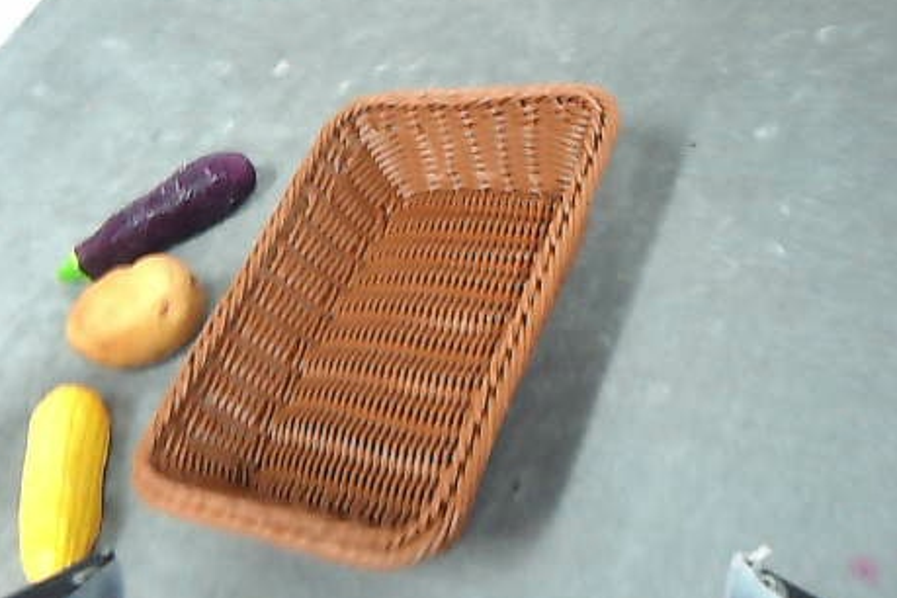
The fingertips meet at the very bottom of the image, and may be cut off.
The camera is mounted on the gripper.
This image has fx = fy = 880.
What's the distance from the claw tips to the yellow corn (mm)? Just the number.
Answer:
436
